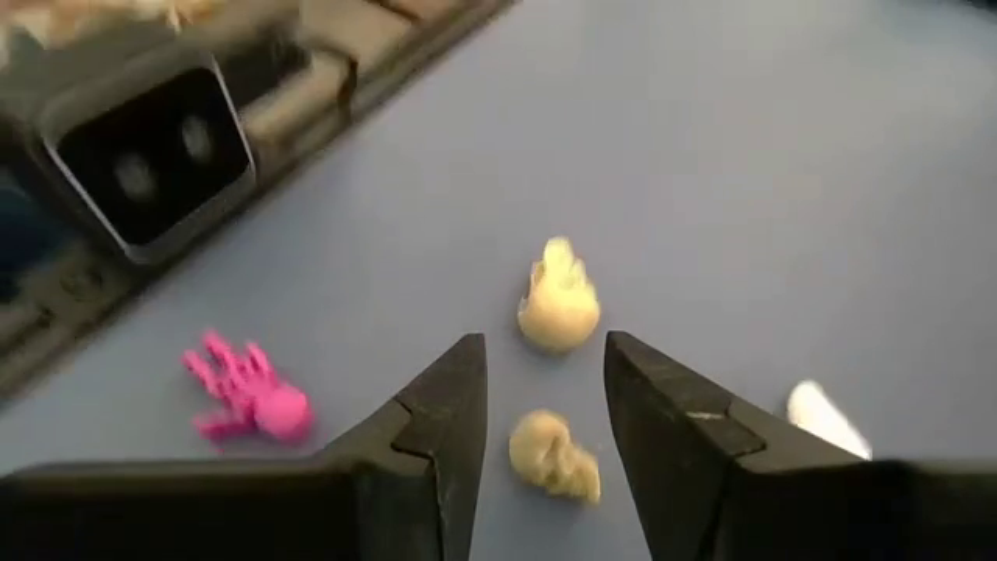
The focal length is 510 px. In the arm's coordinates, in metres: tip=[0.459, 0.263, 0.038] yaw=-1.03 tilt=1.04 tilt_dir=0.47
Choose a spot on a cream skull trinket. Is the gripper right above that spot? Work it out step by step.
Cream skull trinket: at (555, 457)
Going straight down, the gripper lands at: (522, 420)
Gap right in the picture ≈ 0.007 m
Gap up in the picture ≈ -0.010 m
Picture right, in the arm's axes = (cos(yaw), sin(yaw)) = (cos(-1.03), sin(-1.03)) = (0.515, -0.857)
Picture up, in the arm's axes = (-sin(yaw), cos(yaw)) = (0.857, 0.515)
Move = gap right × picture right + gap up × picture up = 0.007 × (0.515, -0.857) + (-0.010) × (0.857, 0.515) = (-0.005, -0.011) m
Target = tip + move = (0.459, 0.263) + (-0.005, -0.011) = (0.454, 0.252) m
Distance to move = √((-0.005)² + (-0.011)²) = 0.012 m
Lined up (within 0.02 m)? 0.012 < 0.02, so yes
